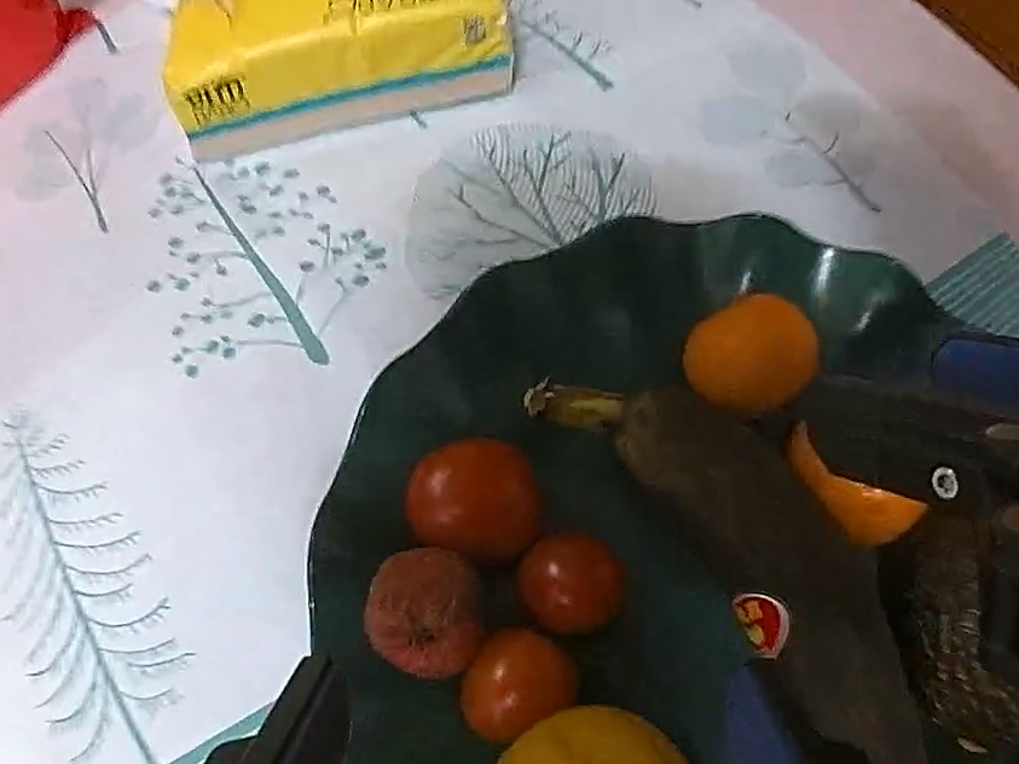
Q1. A bar sliding in from the right side of the image would reach which one last, the yellow pack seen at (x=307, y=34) or the small red tomato seen at (x=569, y=580)?
A1. the yellow pack

Q2. With zero at the image's left edge, would a horizontal ruler reading at the round red tomato seen at (x=522, y=678) exceed one at the yellow pack?
A2. yes

Q3. Ranked by vertical place in the image, with rank 1 nearest the top edge, which of the small red tomato seen at (x=569, y=580) or the yellow pack has the lower-numbered rank?
A3. the yellow pack

Q4. Treated as a south-up map, would the round red tomato seen at (x=522, y=678) lie to the south of the yellow pack?
A4. no

